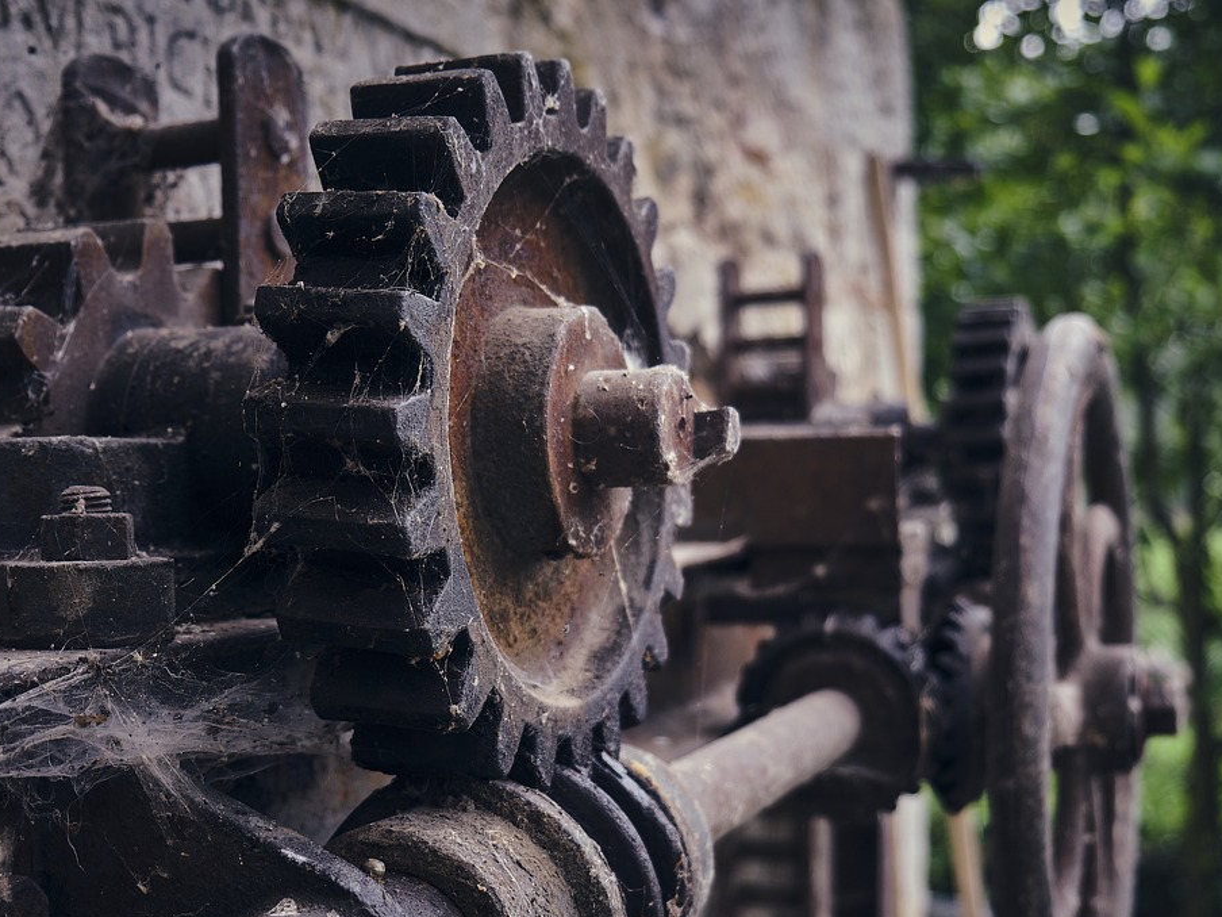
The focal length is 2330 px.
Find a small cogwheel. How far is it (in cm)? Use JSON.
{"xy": [980, 424], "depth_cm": 187.5}
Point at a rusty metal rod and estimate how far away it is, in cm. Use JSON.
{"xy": [768, 758], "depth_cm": 152.1}
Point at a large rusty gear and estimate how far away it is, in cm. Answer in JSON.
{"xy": [477, 424], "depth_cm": 128.3}
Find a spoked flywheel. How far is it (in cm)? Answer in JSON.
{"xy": [1060, 710], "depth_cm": 171.4}
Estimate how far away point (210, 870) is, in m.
1.202
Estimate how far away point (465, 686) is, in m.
1.217
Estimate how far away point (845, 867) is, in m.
2.333
